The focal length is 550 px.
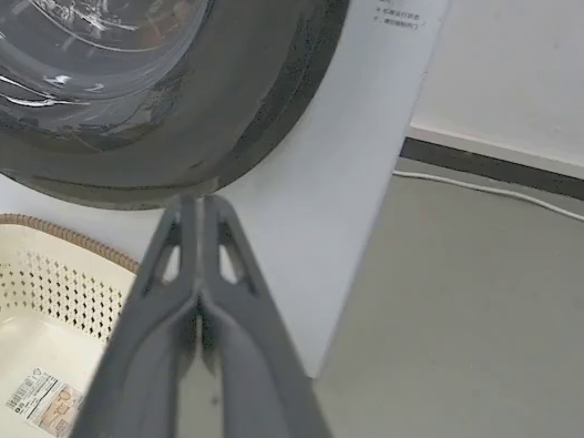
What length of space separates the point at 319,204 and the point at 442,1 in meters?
0.193

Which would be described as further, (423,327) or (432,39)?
(423,327)

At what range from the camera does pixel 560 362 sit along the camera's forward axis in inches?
30.45

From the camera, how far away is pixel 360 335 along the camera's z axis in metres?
0.749

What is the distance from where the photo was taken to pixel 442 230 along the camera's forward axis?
932mm

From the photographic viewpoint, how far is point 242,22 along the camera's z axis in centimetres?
35.5

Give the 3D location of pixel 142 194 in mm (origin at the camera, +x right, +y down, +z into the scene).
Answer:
(-131, -21, 463)

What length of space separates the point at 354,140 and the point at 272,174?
7.9 centimetres

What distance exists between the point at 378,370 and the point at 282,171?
0.349m

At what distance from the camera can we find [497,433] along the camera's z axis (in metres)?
0.683

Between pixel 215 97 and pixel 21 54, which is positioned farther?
pixel 21 54

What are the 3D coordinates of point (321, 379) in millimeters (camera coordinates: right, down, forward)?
(32, 194, 690)

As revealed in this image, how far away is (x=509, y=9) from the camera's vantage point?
863mm

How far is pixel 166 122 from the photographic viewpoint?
41.8 cm

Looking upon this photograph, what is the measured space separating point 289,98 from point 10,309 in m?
0.491

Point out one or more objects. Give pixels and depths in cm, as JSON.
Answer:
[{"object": "white washing machine", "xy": [366, 118], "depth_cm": 42.2}]

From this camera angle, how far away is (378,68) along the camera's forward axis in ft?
1.299
